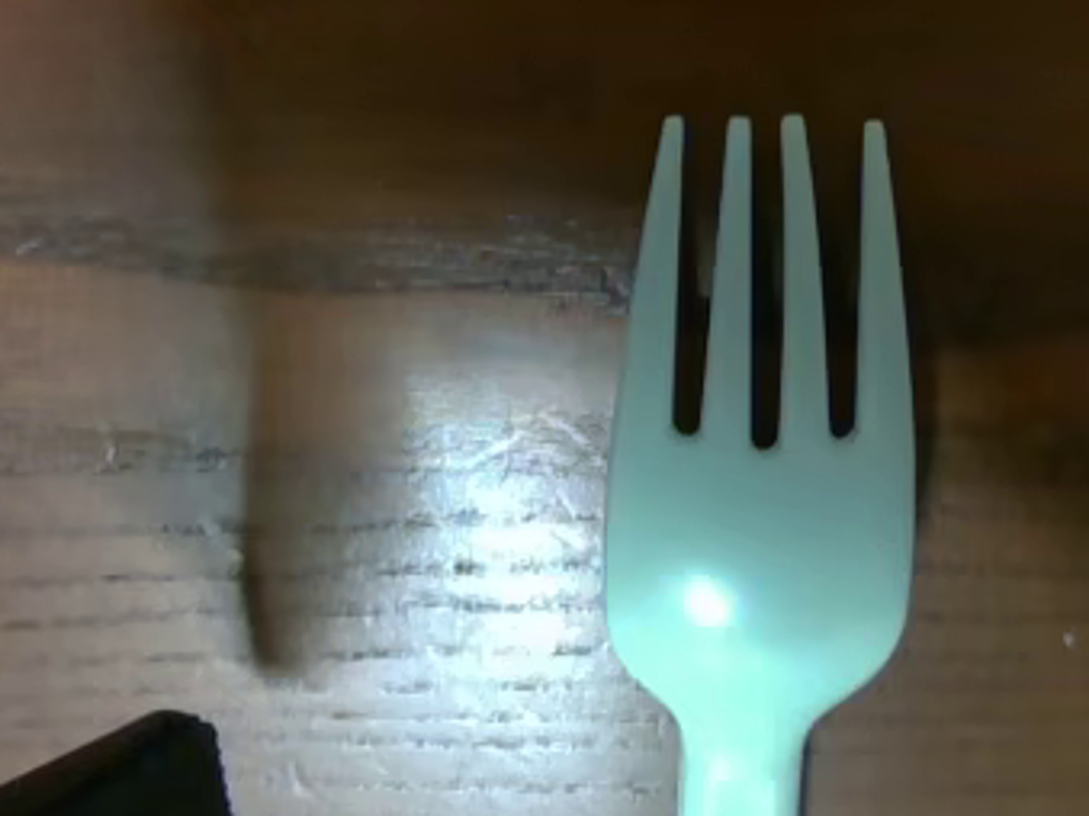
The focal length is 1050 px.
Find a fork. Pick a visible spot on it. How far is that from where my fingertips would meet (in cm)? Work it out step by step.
Where the fingertips would meet: at (698, 812), depth ≈ 9.5 cm
Fork: at (753, 499), depth ≈ 8.6 cm
Ahead = object depth - fingertip depth = 8.6 - 9.5 = -0.9 cm
Right of the fingertips ≈ 0.5 cm
Down from the fingertips ≈ -2.9 cm
Straight-line distance = √(ahead² + right² + down²) = √((-0.9)² + 0.5² + (-2.9)²) = 3.1 cm
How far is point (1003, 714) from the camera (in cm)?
10.8
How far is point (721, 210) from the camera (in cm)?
8.4
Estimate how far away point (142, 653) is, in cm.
10.7
